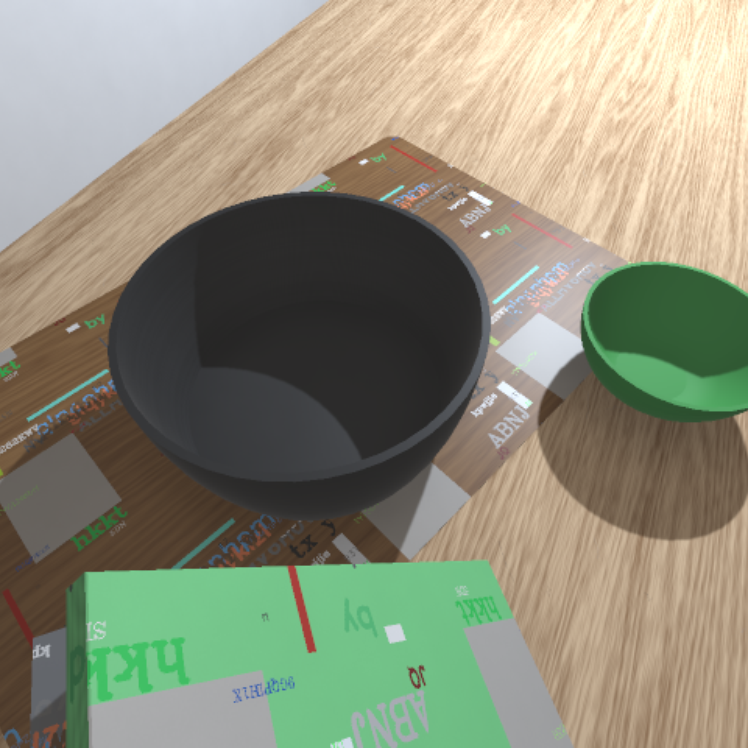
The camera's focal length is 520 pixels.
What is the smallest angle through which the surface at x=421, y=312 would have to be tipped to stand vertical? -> 14°
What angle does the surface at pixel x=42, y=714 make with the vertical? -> 90°
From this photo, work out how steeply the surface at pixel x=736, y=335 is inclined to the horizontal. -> 64°
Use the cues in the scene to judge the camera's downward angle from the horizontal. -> 55°
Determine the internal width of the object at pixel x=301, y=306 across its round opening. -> 8.2 in
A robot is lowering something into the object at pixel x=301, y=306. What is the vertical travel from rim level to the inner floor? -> 3.6 in
